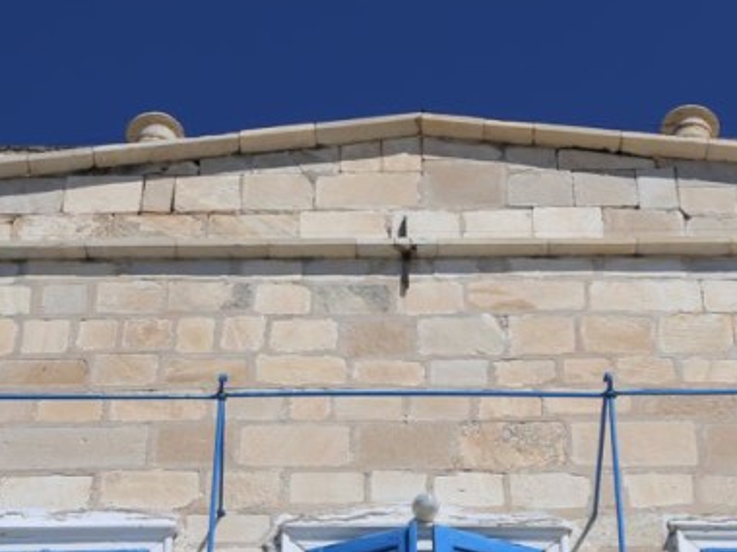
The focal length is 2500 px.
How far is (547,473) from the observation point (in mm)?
9850

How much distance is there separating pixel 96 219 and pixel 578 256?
6.88ft

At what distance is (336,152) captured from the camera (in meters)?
11.1

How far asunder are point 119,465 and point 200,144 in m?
1.73

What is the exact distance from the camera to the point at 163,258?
10.7 meters

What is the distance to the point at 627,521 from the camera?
9678mm

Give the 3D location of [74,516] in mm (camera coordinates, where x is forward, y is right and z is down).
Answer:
(9697, -1144, 936)

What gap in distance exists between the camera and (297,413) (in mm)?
10101

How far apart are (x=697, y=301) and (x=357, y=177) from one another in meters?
1.62

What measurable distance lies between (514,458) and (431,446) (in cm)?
34

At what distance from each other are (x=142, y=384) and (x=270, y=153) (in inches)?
54.9

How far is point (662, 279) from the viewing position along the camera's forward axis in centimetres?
1060

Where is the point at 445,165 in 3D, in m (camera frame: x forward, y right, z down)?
(11.09, 0.34, -0.49)

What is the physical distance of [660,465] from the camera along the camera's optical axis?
987 centimetres

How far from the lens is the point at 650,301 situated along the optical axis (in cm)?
1052

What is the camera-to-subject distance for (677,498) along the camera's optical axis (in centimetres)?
975

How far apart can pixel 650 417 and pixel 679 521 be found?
58 centimetres

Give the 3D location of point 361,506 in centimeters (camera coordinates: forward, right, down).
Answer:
(975, -3, 90)
